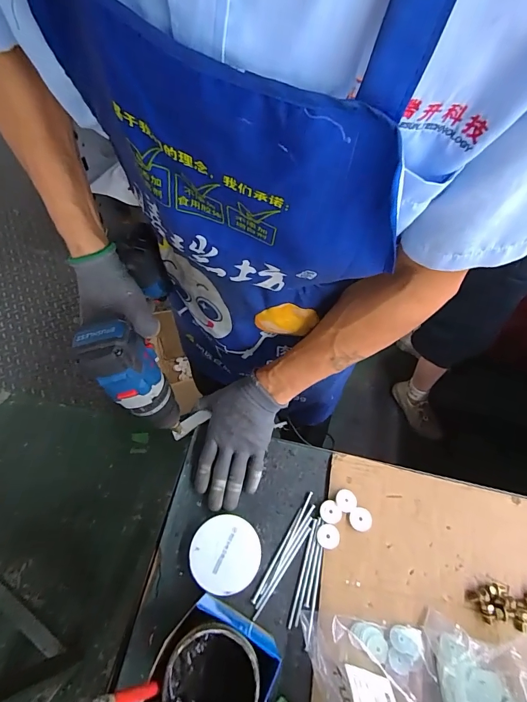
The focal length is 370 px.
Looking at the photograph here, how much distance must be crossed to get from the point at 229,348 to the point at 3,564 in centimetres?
105.2

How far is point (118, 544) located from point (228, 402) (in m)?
0.850

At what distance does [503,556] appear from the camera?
472 mm

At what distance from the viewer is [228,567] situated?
43.9 centimetres

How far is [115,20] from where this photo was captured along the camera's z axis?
0.168m

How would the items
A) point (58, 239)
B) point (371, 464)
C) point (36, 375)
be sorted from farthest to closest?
point (58, 239), point (36, 375), point (371, 464)

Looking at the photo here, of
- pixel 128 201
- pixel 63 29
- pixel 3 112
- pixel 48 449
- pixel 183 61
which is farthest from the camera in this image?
pixel 48 449

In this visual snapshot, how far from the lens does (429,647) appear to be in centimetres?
41.4

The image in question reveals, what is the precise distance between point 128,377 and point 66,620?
0.974 meters

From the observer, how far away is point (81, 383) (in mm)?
1367

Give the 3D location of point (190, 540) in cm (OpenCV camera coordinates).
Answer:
(-9.1, 23.8, 46.4)

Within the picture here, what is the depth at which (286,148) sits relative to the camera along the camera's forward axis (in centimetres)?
19.5

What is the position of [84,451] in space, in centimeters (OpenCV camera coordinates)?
(-60.6, 34.1, 125.3)

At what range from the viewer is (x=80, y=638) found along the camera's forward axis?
3.075ft

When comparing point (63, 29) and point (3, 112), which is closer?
point (63, 29)

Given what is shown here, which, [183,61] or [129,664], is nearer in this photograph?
[183,61]

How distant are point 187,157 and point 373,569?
19.26 inches

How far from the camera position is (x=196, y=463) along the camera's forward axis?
51.3cm

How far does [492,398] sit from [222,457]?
1288 mm

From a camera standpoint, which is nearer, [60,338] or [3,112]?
[3,112]

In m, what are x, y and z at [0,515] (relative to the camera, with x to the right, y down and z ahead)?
(-0.806, 0.504, 1.130)

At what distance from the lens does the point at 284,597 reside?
1.454 ft

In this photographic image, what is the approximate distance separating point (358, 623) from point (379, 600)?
0.036 metres
